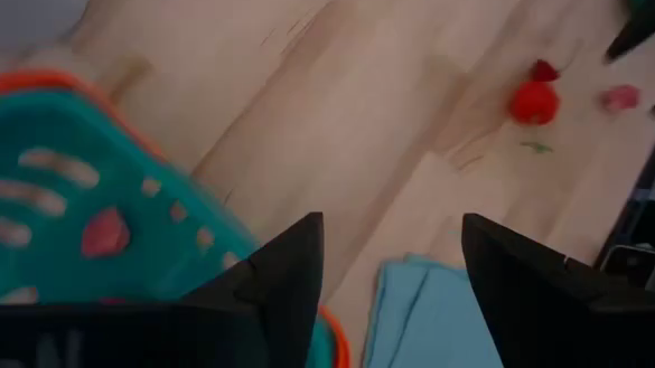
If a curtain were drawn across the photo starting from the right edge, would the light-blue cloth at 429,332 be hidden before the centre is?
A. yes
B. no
A. yes

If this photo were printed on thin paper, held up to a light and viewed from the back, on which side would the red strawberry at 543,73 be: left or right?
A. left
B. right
A. left

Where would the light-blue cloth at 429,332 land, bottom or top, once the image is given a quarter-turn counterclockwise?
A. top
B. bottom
A. top

